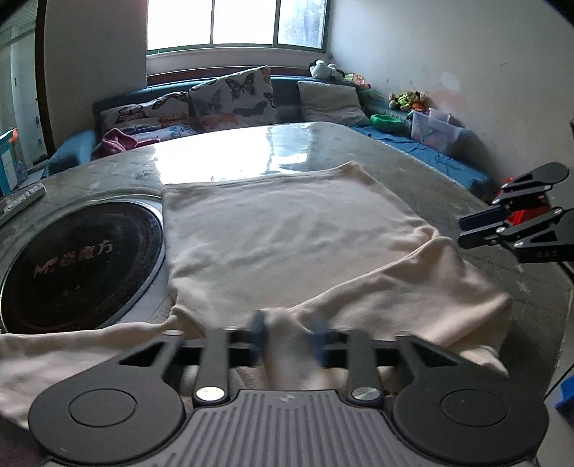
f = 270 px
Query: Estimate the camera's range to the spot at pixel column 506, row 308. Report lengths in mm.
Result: Roughly 182 millimeters.
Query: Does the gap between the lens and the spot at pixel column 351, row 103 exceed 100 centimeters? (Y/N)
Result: Y
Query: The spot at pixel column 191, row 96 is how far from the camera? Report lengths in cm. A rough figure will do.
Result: Depth: 149 centimeters.
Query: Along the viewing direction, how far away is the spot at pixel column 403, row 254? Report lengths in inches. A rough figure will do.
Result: About 10 inches.
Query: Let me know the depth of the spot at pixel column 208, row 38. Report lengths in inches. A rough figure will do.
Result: The camera is 76 inches from the spot at pixel column 208, row 38.
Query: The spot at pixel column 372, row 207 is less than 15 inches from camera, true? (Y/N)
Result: Y
